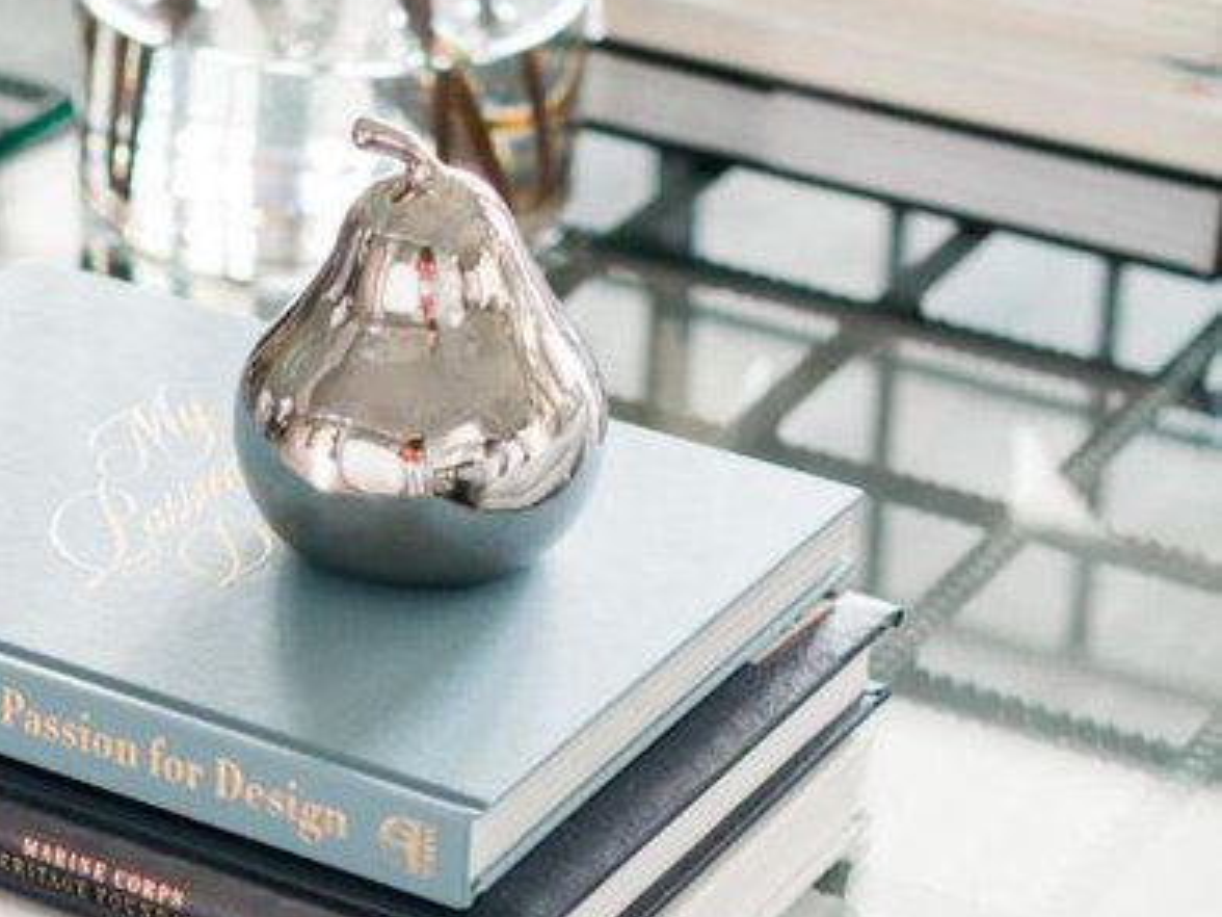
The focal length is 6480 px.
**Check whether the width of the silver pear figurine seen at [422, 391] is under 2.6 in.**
no

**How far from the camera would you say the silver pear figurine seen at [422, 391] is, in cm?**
183.5 cm

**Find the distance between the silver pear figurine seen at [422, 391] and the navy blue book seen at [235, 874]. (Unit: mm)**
154 mm

